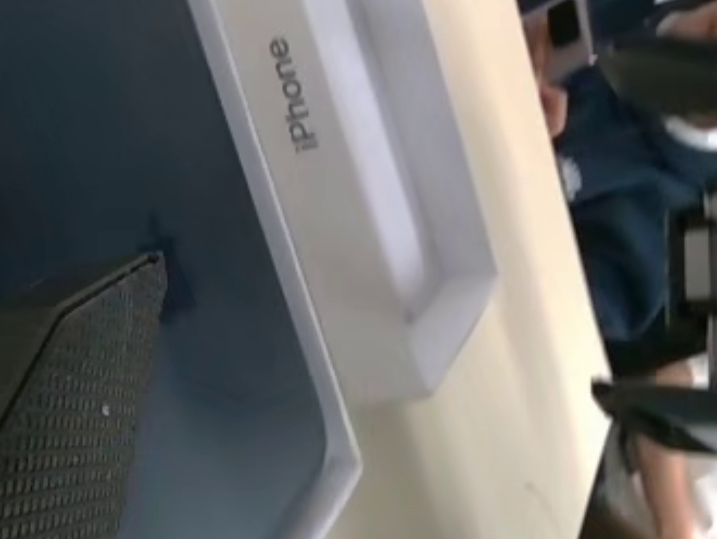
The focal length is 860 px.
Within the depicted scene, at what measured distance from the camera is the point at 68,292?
0.272 ft

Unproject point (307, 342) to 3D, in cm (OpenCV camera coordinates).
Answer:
(-1.1, 1.6, 19.3)

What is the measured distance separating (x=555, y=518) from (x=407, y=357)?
236 millimetres

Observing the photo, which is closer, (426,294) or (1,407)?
(1,407)

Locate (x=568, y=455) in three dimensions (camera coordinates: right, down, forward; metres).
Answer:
(0.120, 0.106, 0.493)

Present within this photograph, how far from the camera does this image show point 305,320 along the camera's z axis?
0.19 meters

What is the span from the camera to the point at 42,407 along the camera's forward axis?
71 millimetres

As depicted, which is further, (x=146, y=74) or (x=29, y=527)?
(x=146, y=74)

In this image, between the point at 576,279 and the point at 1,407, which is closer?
the point at 1,407

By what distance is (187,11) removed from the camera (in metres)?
0.17

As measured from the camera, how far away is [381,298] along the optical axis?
0.24 meters

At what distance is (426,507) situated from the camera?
29.1cm

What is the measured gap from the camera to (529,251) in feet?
1.62

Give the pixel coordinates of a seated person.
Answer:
(609, 164)

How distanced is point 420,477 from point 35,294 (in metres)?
0.23

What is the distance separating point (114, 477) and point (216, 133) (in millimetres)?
96

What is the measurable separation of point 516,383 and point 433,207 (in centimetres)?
12.7

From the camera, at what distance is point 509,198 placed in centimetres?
46.7
